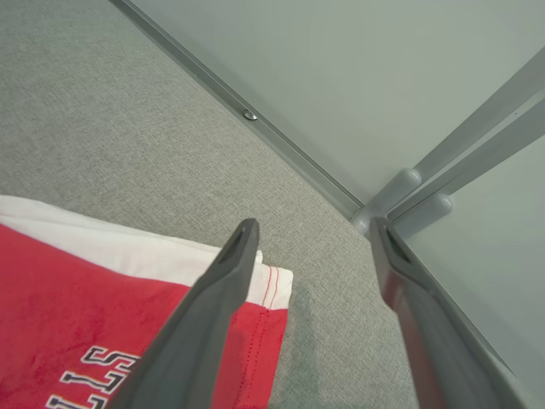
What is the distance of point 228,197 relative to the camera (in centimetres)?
22.3

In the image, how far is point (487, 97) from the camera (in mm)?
320

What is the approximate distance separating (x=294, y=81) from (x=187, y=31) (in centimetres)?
28.9

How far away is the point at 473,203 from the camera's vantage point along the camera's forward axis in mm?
417

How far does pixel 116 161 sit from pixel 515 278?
1.985 feet

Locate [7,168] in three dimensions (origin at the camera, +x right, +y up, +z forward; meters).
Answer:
(-0.165, 0.023, 0.186)

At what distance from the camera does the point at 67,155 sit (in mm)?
201

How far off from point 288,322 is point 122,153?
0.550ft

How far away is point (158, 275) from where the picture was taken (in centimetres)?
16.2

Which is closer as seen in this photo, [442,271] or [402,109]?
[402,109]

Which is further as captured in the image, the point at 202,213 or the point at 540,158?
the point at 540,158

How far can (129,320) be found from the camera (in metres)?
0.147

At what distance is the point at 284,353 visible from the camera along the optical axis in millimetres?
178

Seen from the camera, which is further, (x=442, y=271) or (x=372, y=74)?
(x=442, y=271)

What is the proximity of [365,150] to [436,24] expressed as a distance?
22.1 cm

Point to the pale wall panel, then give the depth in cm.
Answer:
(394, 85), 38.9 cm

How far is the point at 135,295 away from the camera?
0.504 feet

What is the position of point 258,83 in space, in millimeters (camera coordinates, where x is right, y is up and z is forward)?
(-26, 244, 568)
